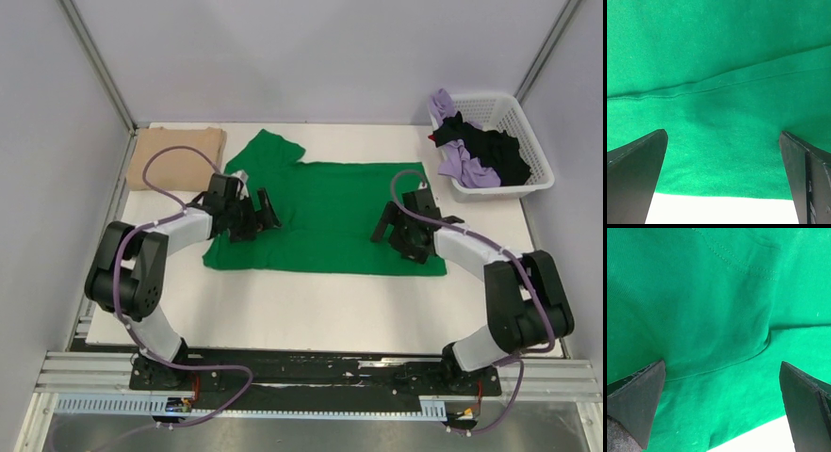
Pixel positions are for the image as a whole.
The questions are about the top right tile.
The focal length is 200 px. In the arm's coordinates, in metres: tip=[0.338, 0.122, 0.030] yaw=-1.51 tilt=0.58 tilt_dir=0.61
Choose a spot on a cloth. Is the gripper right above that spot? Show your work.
Cloth: at (732, 70)
Going straight down, the gripper lands at: (731, 126)
Error right in the image ~ 0.002 m
Error up in the image ~ 0.046 m
Image right, in the arm's axes = (cos(yaw), sin(yaw)) = (cos(-1.51), sin(-1.51)) = (0.061, -0.998)
Image up, in the arm's axes = (-sin(yaw), cos(yaw)) = (0.998, 0.061)
Move = error right * image right + error up * image up = 0.002 * (0.061, -0.998) + 0.046 * (0.998, 0.061) = (0.046, 0.001) m
Target = tip + move = (0.338, 0.122) + (0.046, 0.001) = (0.384, 0.123) m
Distance to move = sqrt(0.046**2 + 0.001**2) = 0.046 m
Lined up (within 0.02 m)? 0.046 >= 0.02, so no
